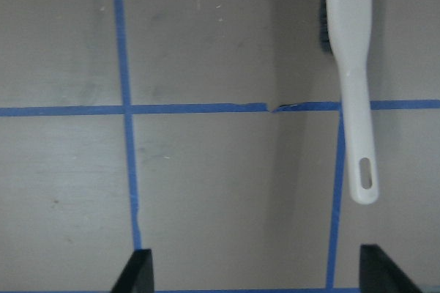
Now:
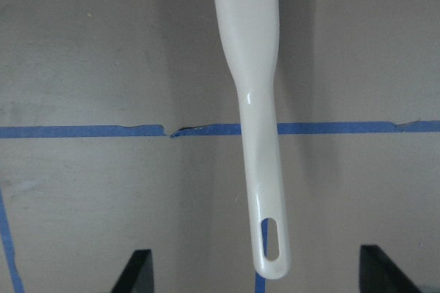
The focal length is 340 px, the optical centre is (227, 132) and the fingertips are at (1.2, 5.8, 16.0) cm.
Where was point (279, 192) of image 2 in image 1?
[371, 140]
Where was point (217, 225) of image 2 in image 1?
[302, 183]
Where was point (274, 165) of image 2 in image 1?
[367, 122]
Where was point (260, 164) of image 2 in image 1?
[357, 121]
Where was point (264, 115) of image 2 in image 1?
[360, 86]
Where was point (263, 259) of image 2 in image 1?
[360, 188]
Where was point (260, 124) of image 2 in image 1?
[357, 92]
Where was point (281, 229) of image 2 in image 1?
[374, 166]
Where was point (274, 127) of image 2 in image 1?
[367, 95]
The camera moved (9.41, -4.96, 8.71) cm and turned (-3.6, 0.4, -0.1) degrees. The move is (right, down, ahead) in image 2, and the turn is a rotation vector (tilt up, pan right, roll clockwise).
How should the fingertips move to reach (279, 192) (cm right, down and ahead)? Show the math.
In image 1: (371, 140)
Lens distortion: small
Without the rotation = (371, 140) rotated by (3.6, -0.4, 0.1) degrees = (368, 119)
Shift in x = 368 - 279 = 89 px
Pixels from centre = 368 - 227 = 141 px
Depth = (focal length * move right - pixels from centre * move ahead) / shift = (340 * 9.41 - 141 * 8.71) / 89 = (3199.4 - 1228.11) / 89 = 1971.29 / 89 = 22.1 cm
Right of the camera = (x - centre x) * depth / focal length = (279 - 227) * 22.1 / 340 = 3.4 cm
Down from the camera = (y - centre y) * depth / focal length = (192 - 132) * 22.1 / 340 = 3.9 cm
From the fingertips = (right, down, depth) - fingertips = (3.4, 3.9, 22.1) - (1.2, 5.8, 16.0) = (2.2, -1.9, 6.1) cm
Between the fingers? no
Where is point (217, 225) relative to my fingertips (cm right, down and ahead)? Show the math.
In image 1: (302, 183)
Lens distortion: small
Without the rotation = (302, 183) rotated by (3.6, -0.4, 0.1) degrees = (299, 161)
Shift in x = 299 - 217 = 82 px
Pixels from centre = 299 - 227 = 72 px
Depth = (focal length * move right - pixels from centre * move ahead) / shift = (340 * 9.41 - 72 * 8.71) / 82 = (3199.4 - 627.12) / 82 = 2572.28 / 82 = 31.4 cm
Right of the camera = (x - centre x) * depth / focal length = (217 - 227) * 31.4 / 340 = -0.9 cm
Down from the camera = (y - centre y) * depth / focal length = (225 - 132) * 31.4 / 340 = 8.6 cm
From the fingertips = (right, down, depth) - fingertips = (-0.9, 8.6, 31.4) - (1.2, 5.8, 16.0) = (-2.1, 2.8, 15.4) cm
Between the fingers? no
